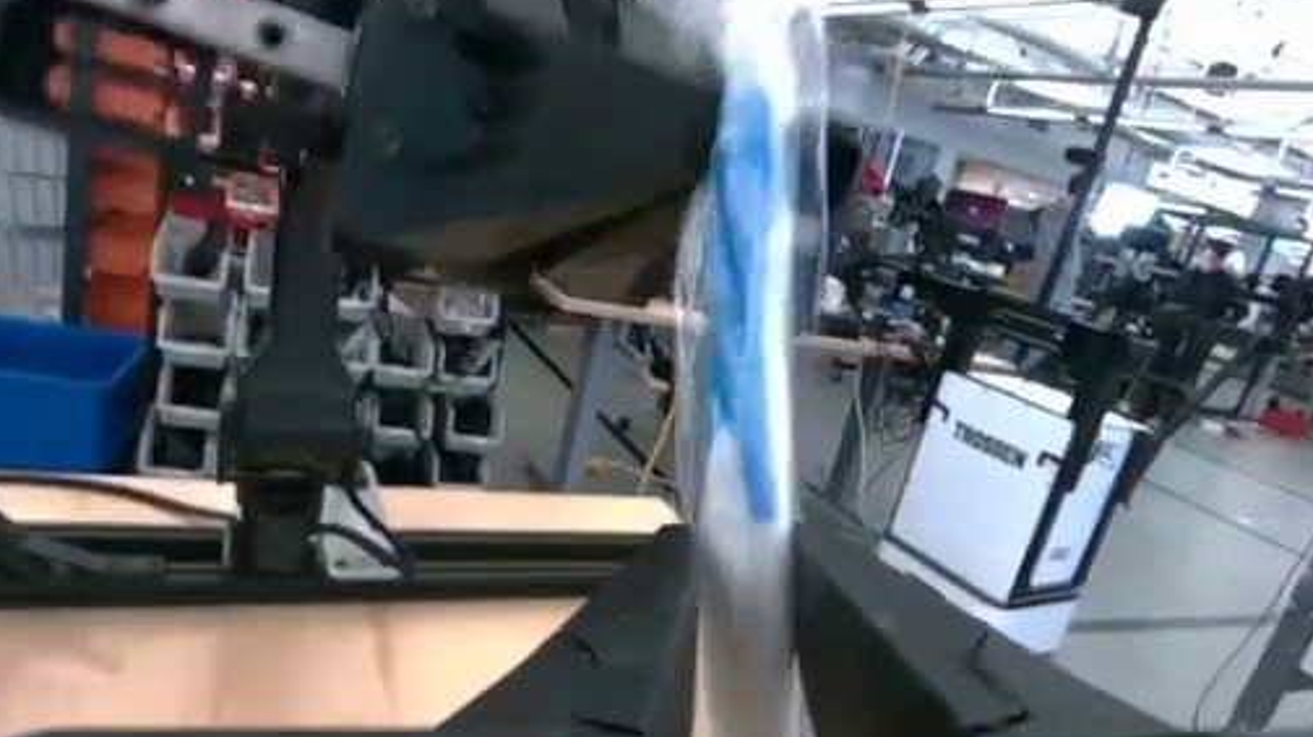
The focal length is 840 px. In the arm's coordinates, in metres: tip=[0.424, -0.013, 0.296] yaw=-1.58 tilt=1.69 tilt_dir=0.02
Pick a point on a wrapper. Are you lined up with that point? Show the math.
Wrapper: at (746, 332)
Spot straight below the gripper: (738, 555)
Offset right in the image ≈ -0.006 m
Offset up in the image ≈ -0.001 m
Image right, in the arm's axes = (cos(yaw), sin(yaw)) = (cos(-1.58), sin(-1.58)) = (-0.009, -1.000)
Image up, in the arm's axes = (-sin(yaw), cos(yaw)) = (1.000, -0.009)
Move = offset right · image right + offset up · image up = -0.006 · (-0.009, -1.000) + (-0.001) · (1.000, -0.009) = (-0.001, 0.006) m
Goal = tip + move = (0.424, -0.013) + (-0.001, 0.006) = (0.423, -0.007) m
Length of the move = √((-0.001)² + 0.006²) = 0.006 m
Lined up (within 0.02 m)? 0.006 < 0.02, so yes
